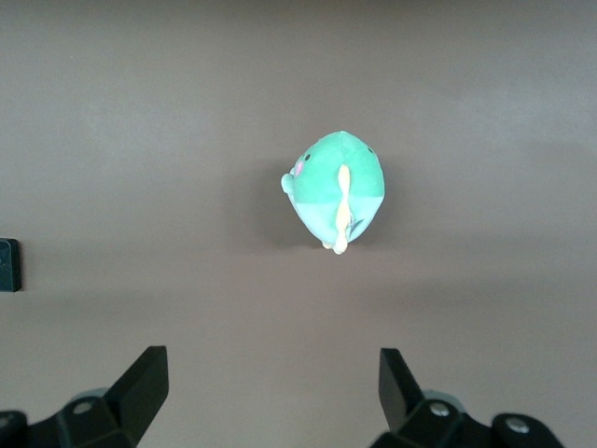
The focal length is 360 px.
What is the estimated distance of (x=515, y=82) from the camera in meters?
0.526

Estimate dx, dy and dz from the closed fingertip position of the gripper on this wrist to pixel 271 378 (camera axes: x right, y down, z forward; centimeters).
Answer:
(-3.7, 19.5, 43.6)

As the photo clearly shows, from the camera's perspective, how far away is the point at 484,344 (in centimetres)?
58.7

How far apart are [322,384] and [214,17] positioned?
0.593 meters

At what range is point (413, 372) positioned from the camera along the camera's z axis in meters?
0.594

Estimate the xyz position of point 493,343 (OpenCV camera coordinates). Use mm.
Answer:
(316, 192, 586)

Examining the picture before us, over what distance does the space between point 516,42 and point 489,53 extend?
0.135 ft

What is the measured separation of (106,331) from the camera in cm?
58.9

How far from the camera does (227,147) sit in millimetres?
544

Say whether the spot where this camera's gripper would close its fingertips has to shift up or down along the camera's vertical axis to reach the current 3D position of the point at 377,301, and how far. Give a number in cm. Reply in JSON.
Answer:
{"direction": "down", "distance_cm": 6.1}

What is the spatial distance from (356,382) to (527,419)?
0.542m

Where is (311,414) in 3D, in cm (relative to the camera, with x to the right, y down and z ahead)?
(1.7, 32.1, 60.9)

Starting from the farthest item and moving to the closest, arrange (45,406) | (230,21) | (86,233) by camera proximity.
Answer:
(45,406), (86,233), (230,21)

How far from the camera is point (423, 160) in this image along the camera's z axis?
0.544 meters

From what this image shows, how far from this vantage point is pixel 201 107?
0.536m

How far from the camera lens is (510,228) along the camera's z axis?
558 millimetres

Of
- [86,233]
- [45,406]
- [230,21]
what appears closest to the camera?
[230,21]

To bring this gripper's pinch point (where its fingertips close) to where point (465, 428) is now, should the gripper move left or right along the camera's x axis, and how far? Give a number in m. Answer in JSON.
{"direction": "right", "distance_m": 0.057}

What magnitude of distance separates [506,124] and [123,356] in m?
0.708

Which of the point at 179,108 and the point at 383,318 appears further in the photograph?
the point at 383,318

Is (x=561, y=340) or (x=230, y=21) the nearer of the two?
(x=230, y=21)

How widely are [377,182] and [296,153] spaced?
19.3 centimetres

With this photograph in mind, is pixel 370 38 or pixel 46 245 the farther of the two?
pixel 46 245

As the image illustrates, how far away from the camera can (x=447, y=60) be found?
0.523 metres

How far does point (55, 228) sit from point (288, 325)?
400mm

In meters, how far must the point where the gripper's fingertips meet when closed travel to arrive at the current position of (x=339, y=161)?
0.251

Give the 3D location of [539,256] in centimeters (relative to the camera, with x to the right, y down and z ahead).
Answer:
(37.7, 4.8, 56.4)
